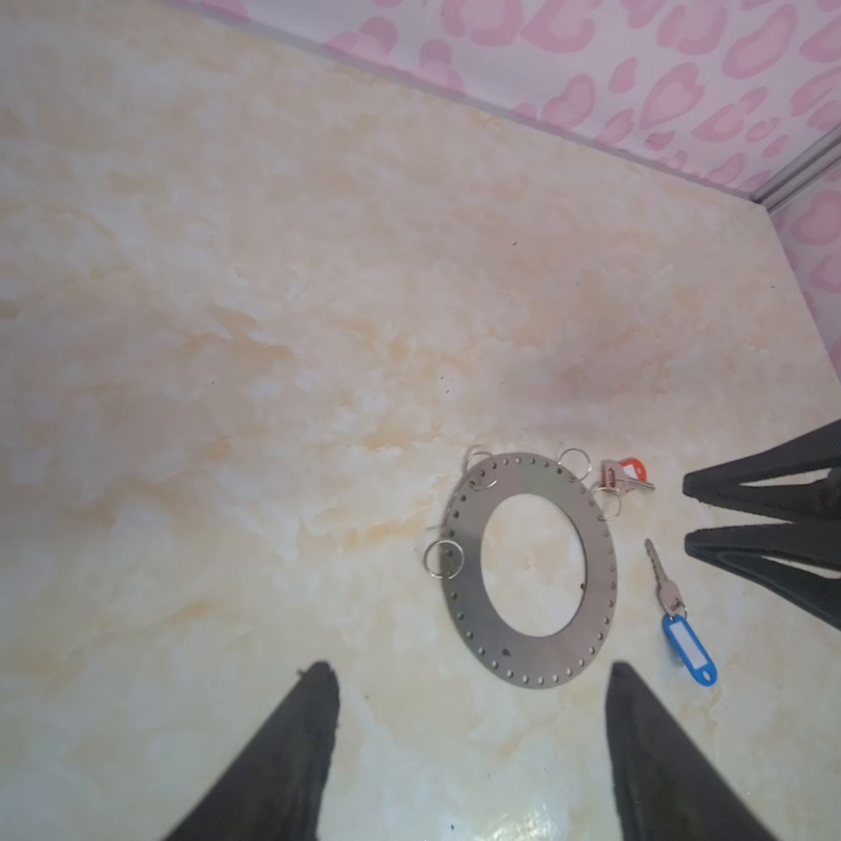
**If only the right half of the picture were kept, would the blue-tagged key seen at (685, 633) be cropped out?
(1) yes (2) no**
(2)

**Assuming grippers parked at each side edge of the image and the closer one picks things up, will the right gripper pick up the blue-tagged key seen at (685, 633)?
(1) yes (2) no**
(1)

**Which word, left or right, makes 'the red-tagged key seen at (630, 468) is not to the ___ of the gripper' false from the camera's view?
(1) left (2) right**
(2)

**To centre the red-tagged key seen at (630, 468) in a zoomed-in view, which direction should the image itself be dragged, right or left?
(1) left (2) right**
(1)

